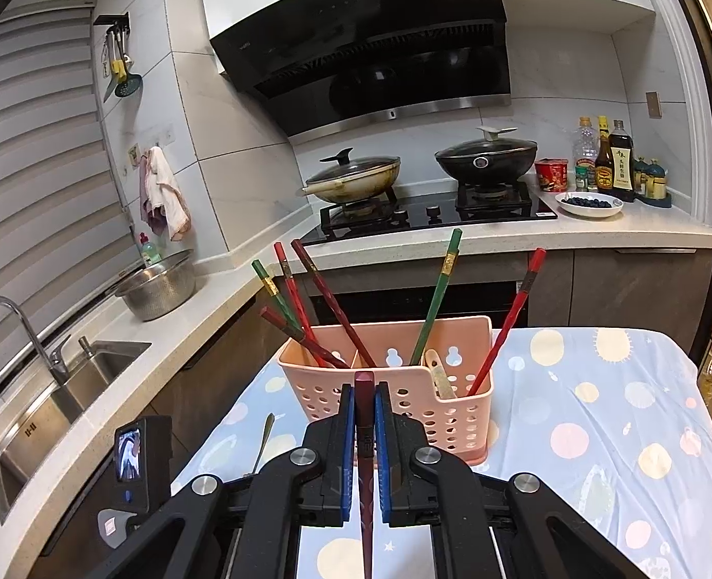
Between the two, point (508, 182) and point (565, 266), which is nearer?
point (565, 266)

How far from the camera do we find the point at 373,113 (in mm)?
1076

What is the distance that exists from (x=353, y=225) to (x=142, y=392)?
29.46 inches

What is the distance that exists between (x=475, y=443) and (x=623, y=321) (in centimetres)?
70.9

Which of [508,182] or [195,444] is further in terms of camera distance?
[508,182]

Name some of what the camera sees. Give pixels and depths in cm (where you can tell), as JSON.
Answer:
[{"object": "dark red chopstick", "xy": [365, 484]}, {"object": "basket", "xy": [395, 381]}, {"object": "steel colander", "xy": [159, 286], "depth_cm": 72.6}, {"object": "sink", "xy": [56, 397]}]

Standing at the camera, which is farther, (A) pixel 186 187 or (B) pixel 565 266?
(A) pixel 186 187

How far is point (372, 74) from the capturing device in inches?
36.61

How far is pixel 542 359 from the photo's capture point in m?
0.372

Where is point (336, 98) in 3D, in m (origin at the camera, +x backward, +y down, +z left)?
(-1.032, -0.713, 0.077)

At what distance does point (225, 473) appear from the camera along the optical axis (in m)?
0.328

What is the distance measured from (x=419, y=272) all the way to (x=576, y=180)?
2.370 feet

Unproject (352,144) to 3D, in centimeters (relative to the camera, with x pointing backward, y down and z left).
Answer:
(-121.9, -59.7, 1.6)

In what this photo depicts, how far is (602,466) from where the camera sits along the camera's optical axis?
0.691ft

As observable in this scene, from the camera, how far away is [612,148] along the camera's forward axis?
676mm

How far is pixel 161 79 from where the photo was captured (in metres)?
0.689

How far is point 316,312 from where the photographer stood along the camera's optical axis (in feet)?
3.056

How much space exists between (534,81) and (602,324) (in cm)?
90.5
